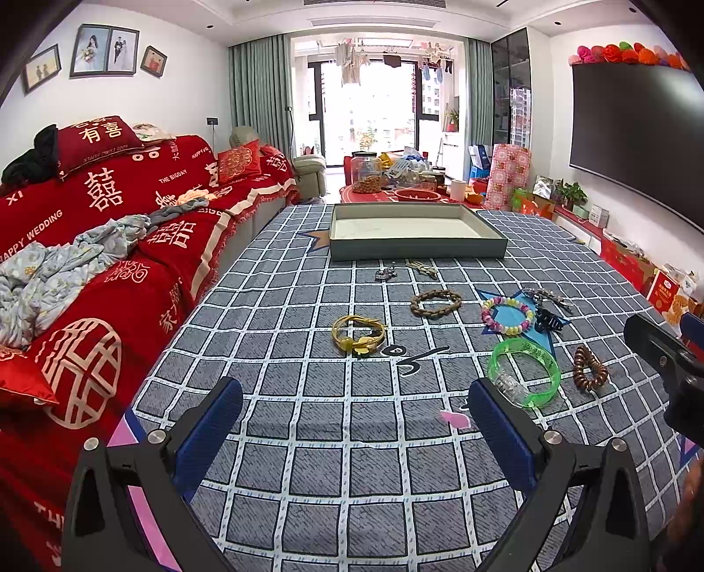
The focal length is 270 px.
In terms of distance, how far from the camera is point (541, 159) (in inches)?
82.66

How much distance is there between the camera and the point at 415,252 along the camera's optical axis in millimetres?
401

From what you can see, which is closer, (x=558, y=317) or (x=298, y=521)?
(x=298, y=521)

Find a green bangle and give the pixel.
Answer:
(524, 372)

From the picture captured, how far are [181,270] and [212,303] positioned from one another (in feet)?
2.258

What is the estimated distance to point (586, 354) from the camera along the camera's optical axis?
208 mm

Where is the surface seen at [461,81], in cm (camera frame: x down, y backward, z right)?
(-302.9, -260.9, 146.0)

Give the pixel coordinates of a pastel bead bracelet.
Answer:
[508, 315]

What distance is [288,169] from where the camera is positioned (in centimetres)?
217.1

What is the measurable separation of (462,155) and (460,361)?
383.3 cm

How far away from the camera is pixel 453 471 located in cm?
14.8

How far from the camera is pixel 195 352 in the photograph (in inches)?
9.82

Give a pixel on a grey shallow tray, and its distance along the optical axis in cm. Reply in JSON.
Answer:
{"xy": [417, 252], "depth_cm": 40.1}

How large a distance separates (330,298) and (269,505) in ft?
0.772

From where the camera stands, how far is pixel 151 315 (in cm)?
66.3

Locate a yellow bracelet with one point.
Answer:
(359, 337)

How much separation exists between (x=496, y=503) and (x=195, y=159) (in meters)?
2.445

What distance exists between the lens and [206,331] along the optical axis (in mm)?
279

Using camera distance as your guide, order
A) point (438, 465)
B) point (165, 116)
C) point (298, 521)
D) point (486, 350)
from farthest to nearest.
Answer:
point (165, 116) → point (486, 350) → point (438, 465) → point (298, 521)

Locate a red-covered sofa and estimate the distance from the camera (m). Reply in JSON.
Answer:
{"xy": [150, 273], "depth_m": 0.701}

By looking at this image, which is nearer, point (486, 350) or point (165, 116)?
point (486, 350)

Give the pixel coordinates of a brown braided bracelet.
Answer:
(435, 302)

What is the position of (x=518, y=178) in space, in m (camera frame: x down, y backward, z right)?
(-1.270, -2.235, 1.689)
